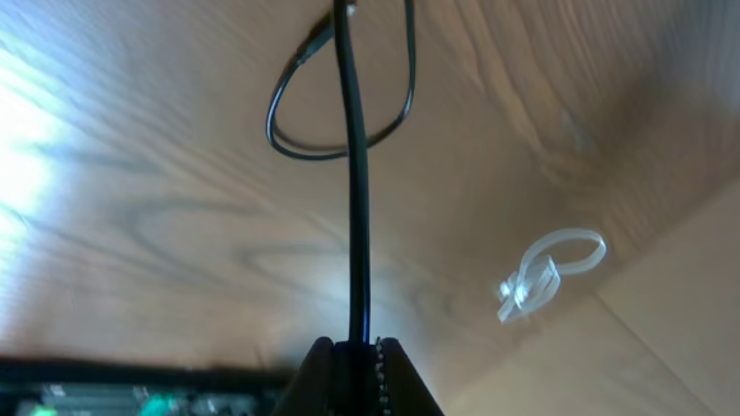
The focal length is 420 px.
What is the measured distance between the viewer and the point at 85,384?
0.33m

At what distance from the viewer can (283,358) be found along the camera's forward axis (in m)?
0.47

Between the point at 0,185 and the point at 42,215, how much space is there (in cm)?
2.8

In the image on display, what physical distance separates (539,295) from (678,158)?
0.28m

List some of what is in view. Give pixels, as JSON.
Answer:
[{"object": "cable", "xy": [358, 215]}]

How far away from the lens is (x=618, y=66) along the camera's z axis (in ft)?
1.26

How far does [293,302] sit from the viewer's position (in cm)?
40.8

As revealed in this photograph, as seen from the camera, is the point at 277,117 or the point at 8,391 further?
the point at 8,391

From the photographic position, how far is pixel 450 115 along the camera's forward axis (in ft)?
1.09

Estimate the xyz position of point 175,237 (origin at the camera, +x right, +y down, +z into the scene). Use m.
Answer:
(-0.141, 0.021, 0.294)

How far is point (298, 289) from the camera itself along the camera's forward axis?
397 mm

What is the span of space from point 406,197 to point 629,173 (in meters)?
0.35

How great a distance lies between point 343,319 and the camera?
1.546ft

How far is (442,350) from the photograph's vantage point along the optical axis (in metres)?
0.67

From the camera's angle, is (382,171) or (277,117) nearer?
(277,117)

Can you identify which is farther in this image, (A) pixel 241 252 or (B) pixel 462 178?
(B) pixel 462 178

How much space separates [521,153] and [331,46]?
23.5 centimetres

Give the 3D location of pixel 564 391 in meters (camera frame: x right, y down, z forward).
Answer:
(0.368, 0.347, 0.782)
